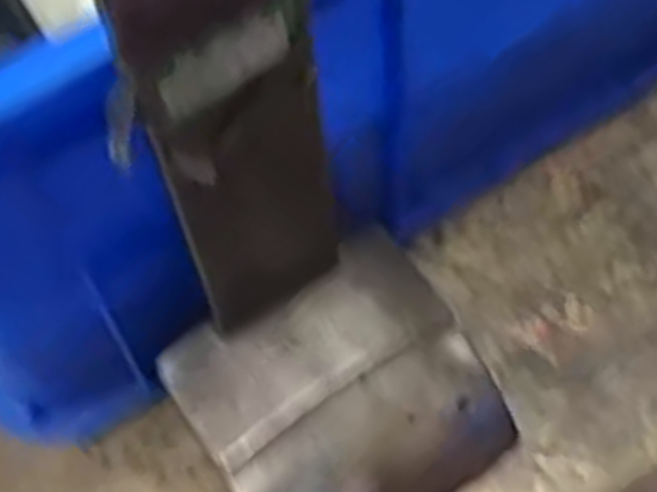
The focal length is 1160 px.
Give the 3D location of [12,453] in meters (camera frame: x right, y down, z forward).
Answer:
(-0.119, 0.078, 0.448)

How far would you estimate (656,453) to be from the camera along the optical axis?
17.04 inches

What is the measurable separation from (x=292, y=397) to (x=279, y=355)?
0.058ft

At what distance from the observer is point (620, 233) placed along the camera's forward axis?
0.473m

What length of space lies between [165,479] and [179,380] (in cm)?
4.7

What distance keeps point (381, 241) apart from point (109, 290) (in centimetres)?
10.8

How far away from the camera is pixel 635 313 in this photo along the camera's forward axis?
459mm

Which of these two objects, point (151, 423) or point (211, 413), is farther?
point (151, 423)

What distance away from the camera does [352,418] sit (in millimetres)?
400

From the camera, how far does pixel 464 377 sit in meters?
0.419

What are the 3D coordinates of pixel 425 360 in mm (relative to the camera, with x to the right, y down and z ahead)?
(34, 40, 414)

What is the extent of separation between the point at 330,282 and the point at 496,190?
107 millimetres

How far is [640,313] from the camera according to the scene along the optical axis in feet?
1.504

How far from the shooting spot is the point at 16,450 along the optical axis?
0.449 metres

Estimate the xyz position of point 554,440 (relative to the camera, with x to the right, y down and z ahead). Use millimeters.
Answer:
(84, 72, 436)

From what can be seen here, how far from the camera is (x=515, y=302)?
18.28 inches

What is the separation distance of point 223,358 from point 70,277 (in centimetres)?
7.2

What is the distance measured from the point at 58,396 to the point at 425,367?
137 millimetres

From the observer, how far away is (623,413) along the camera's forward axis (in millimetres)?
438
